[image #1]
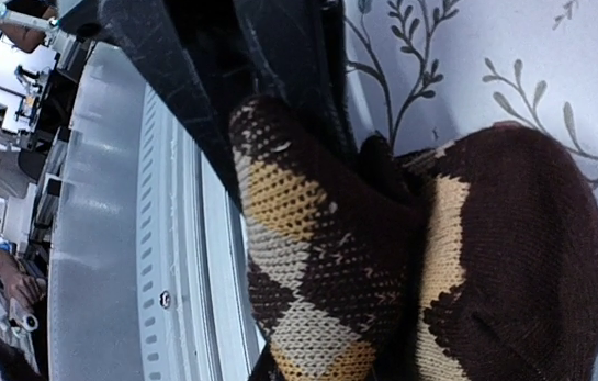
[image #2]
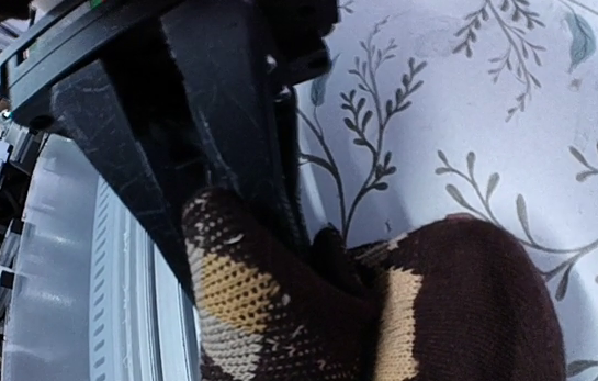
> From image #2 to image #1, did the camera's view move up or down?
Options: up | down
down
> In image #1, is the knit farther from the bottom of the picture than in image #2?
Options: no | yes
yes
